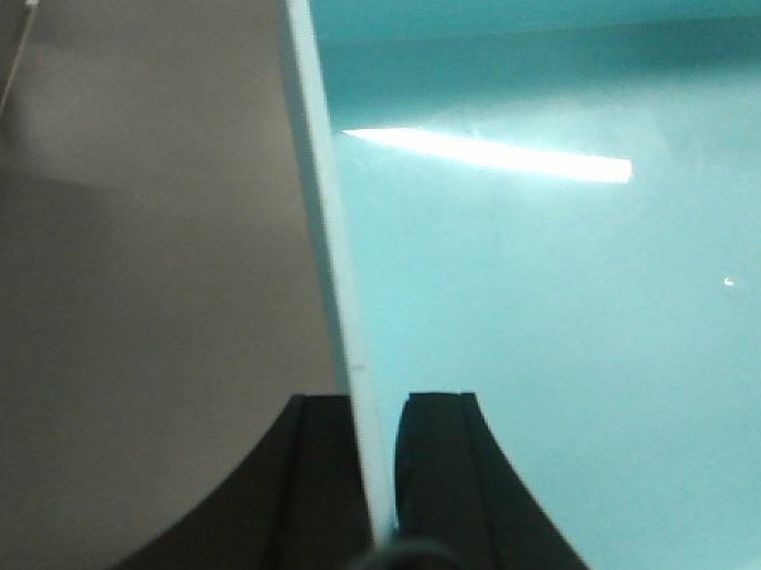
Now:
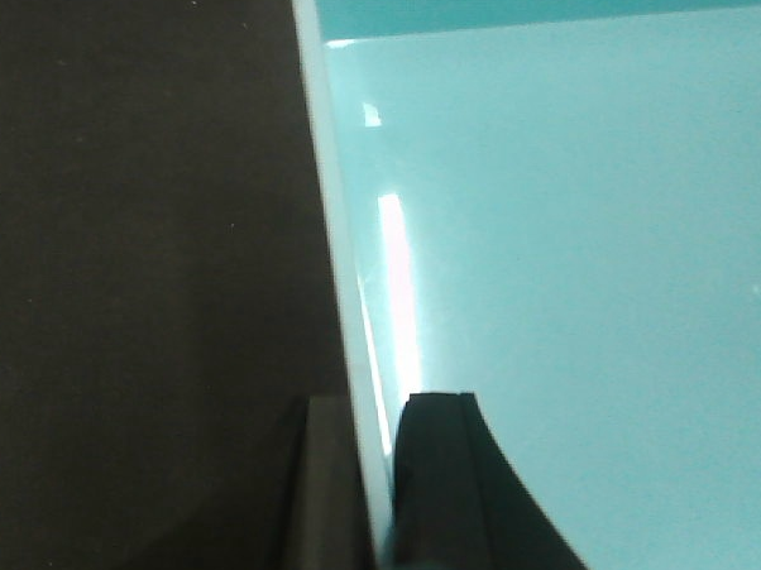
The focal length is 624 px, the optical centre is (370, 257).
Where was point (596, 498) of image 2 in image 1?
[488, 249]
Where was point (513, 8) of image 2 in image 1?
out of view
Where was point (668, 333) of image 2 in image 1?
[560, 115]
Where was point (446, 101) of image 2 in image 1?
out of view
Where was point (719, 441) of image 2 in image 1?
[599, 210]
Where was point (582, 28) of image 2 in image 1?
out of view
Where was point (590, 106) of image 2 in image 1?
out of view
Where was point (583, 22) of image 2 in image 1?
out of view
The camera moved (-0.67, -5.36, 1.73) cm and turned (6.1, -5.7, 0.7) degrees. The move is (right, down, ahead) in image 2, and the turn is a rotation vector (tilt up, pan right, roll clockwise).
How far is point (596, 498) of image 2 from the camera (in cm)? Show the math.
Match in image 1: (488, 249)
Lens distortion: small
Without the rotation = (488, 249) rotated by (-6.1, 5.7, -0.7) degrees = (555, 314)
Shift in y = 314 - 498 = -184 px
Pixels from centre = 314 - 257 = 57 px
Depth = (focal length × move down - pixels from centre × move ahead) / shift = (624 × (-5.36) - 57 × 1.73) / (-184) = (-3344.64 - 98.61) / (-184) = -3443.25 / (-184) = 18.7 cm
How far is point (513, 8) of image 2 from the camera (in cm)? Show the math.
Match in image 1: out of view, so can't triangulate
Depth by eye ≈ 22.1 cm
